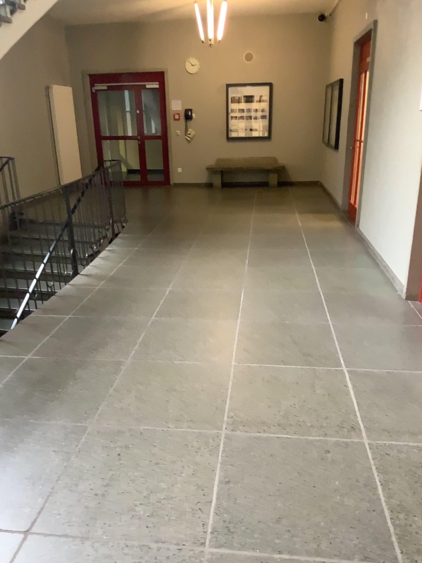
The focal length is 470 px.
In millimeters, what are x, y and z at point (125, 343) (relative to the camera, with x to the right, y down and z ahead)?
(-599, 478, 3289)

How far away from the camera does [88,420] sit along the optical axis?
2.45 meters

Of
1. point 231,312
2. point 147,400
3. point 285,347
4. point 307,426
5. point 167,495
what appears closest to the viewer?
point 167,495

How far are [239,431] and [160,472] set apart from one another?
18.2 inches

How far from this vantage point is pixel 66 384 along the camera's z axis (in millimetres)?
2777

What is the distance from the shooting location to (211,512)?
1.85 meters

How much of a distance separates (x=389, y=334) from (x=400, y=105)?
2227mm

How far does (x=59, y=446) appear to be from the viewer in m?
2.25

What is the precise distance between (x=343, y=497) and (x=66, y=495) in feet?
3.78

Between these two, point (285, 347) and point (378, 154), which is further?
point (378, 154)

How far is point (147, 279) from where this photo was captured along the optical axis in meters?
4.48

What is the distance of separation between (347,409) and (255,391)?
0.51 metres

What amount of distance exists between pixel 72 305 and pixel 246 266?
70.6 inches

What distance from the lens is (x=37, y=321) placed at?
3.66 meters

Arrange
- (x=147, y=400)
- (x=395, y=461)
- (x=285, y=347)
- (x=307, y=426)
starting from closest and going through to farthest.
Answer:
(x=395, y=461) → (x=307, y=426) → (x=147, y=400) → (x=285, y=347)

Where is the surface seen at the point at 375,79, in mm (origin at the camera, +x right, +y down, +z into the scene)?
(1764, -2086, 4957)

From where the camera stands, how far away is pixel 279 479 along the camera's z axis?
201 centimetres

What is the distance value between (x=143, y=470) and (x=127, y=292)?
226 centimetres

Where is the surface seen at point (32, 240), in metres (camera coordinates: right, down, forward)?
(-1.45, -0.29, 3.80)

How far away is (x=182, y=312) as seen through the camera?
3.76m

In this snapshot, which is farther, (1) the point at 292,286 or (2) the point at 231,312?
(1) the point at 292,286

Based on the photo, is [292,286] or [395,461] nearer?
[395,461]

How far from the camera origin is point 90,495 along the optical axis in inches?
77.0
